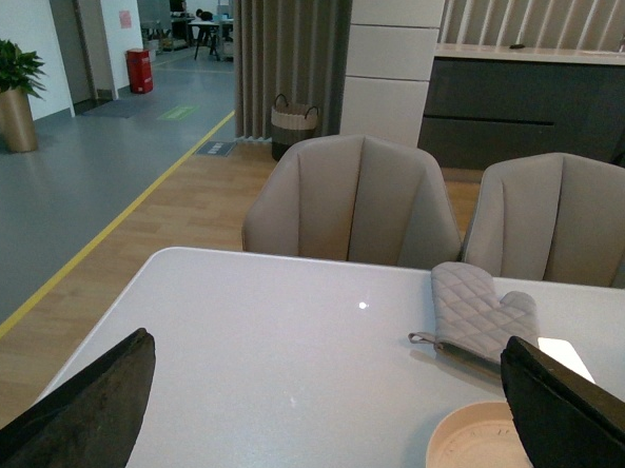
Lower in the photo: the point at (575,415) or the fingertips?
The point at (575,415)
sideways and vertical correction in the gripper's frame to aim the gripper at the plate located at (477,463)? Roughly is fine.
19 cm to the right; 34 cm down
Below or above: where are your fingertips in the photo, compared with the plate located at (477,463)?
Above
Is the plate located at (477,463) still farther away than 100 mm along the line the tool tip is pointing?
Yes
